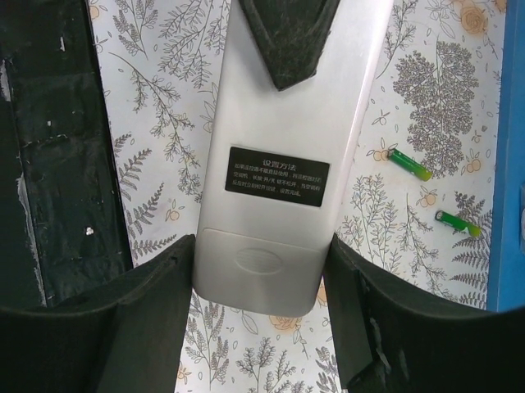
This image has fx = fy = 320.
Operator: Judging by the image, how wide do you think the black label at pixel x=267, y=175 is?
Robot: about 1.6 centimetres
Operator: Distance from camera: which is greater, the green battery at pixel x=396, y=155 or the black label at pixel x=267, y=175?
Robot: the green battery
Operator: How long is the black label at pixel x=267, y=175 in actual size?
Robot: about 3.6 centimetres
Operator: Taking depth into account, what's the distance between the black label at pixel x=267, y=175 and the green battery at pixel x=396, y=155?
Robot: about 20.8 centimetres
